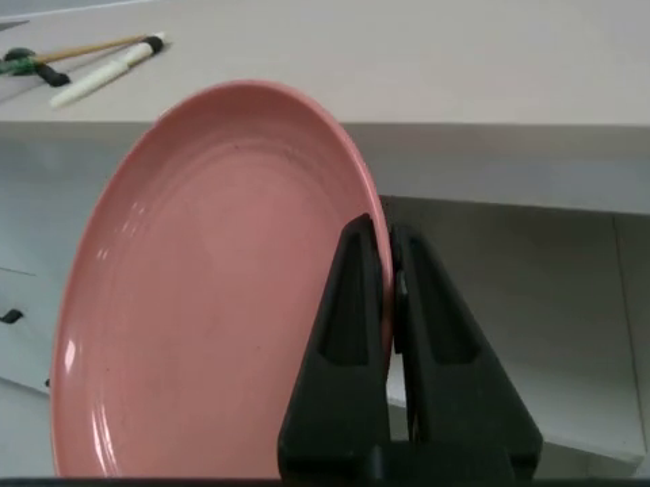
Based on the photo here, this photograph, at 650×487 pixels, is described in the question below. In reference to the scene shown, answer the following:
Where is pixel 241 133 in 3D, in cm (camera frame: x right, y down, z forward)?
(-3.0, -4.0, 16.1)

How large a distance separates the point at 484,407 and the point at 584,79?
25.5cm

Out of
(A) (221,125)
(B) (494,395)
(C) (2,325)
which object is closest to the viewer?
(B) (494,395)

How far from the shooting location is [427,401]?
71 mm

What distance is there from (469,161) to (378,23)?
29.8 cm

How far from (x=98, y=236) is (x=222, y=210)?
57mm

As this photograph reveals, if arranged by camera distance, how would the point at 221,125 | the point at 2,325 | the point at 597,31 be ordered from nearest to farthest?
the point at 221,125
the point at 597,31
the point at 2,325

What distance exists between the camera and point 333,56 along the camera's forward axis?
1.261ft

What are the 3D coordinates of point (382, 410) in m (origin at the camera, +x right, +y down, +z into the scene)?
(0.009, 0.027, 0.070)

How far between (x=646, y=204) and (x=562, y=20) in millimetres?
227

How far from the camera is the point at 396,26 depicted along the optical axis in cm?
44.4

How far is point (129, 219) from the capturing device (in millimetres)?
186

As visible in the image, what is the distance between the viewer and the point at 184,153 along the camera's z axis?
17.4 cm

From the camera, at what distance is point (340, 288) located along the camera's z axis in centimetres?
9.6

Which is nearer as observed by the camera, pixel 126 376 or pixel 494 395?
pixel 494 395

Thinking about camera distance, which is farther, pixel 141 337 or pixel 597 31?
pixel 597 31

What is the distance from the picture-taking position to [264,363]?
147 mm

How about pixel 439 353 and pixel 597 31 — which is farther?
pixel 597 31

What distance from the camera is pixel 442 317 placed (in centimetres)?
9.0

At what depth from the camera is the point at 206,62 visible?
1.456 feet

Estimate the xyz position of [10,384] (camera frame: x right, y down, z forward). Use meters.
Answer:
(-0.828, 0.373, 1.202)

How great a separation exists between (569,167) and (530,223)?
504mm

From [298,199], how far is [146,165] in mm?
69
